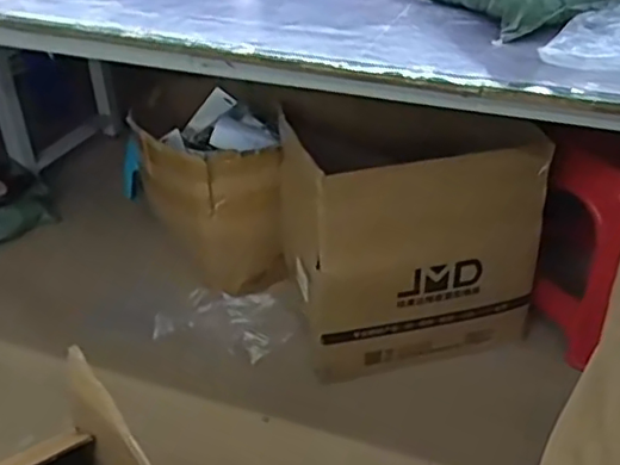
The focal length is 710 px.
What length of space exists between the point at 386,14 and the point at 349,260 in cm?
47.5

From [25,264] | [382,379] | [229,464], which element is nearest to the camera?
[229,464]

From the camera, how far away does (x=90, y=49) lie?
137.7 cm

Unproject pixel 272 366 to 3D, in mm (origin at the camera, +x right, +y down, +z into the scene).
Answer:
(-81, 296, 1577)

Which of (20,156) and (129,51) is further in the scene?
(20,156)

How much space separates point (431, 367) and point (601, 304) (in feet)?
1.265

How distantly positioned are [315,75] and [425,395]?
0.774 m

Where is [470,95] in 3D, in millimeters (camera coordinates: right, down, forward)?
(251, -214, 1099)

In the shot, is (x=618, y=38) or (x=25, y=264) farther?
(x=25, y=264)

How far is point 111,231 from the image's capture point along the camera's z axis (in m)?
2.081

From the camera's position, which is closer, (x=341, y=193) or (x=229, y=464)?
(x=341, y=193)

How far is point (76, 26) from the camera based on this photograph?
4.476 ft

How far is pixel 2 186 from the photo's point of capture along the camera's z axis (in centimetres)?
199.1

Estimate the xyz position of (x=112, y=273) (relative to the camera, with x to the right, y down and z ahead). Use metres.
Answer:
(-0.552, 0.116, 2.040)

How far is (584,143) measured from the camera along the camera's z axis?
1285 mm

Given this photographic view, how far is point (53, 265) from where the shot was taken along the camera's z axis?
2.015 m

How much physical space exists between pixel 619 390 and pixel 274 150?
143.0cm

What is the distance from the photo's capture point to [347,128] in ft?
5.209

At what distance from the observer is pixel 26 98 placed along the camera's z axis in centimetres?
243.5

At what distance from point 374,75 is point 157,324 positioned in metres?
0.784

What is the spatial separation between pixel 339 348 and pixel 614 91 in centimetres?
75.0

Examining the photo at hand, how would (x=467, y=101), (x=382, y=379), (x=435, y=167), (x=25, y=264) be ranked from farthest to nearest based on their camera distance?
(x=25, y=264), (x=382, y=379), (x=435, y=167), (x=467, y=101)

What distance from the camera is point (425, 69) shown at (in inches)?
43.76
